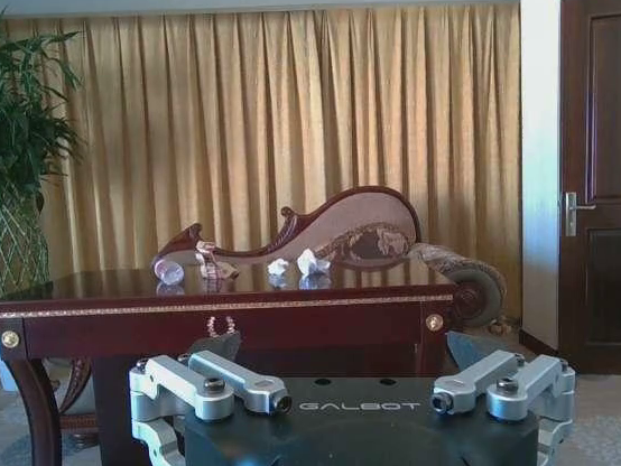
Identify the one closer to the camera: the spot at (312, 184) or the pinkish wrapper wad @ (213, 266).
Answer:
pinkish wrapper wad @ (213, 266)
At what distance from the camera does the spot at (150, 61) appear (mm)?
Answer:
3149
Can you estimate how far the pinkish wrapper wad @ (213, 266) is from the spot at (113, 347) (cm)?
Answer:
33.5
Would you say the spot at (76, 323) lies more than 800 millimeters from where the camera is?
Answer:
yes
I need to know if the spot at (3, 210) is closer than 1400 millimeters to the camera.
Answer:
no
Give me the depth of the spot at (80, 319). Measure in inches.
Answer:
43.9
